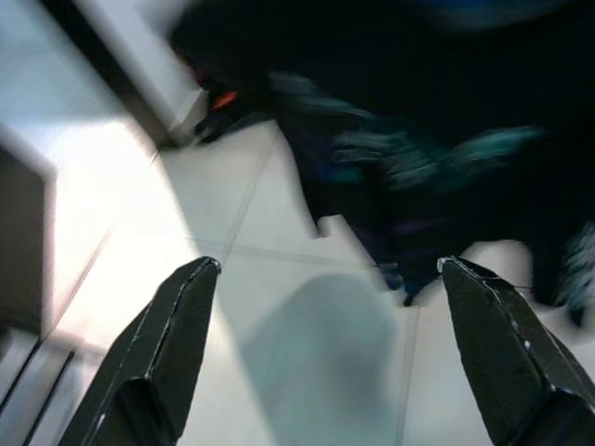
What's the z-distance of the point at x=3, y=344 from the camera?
765 millimeters
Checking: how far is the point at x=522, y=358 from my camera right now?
73 millimeters
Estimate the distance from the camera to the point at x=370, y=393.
828 millimeters
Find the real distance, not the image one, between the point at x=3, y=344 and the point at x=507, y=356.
971 millimeters
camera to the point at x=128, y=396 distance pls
66 millimeters
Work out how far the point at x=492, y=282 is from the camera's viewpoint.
91 millimeters
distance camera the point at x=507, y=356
77 millimeters
